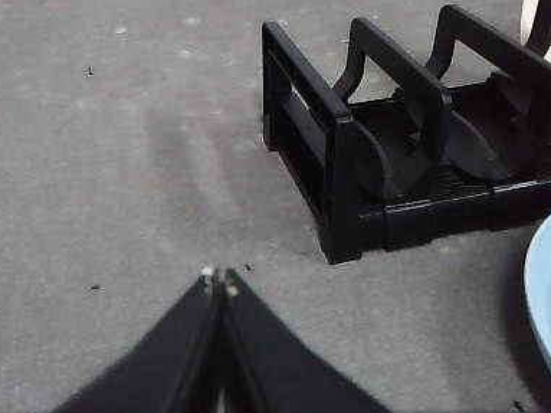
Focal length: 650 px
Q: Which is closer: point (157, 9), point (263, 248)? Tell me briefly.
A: point (263, 248)
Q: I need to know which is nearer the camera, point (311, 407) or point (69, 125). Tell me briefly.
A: Point (311, 407) is nearer the lens.
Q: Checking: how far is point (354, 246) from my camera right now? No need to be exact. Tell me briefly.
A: Roughly 32 centimeters.
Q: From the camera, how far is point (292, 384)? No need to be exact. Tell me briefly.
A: 9 centimeters or so.
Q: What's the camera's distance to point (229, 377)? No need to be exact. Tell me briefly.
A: I'd estimate 11 centimeters.
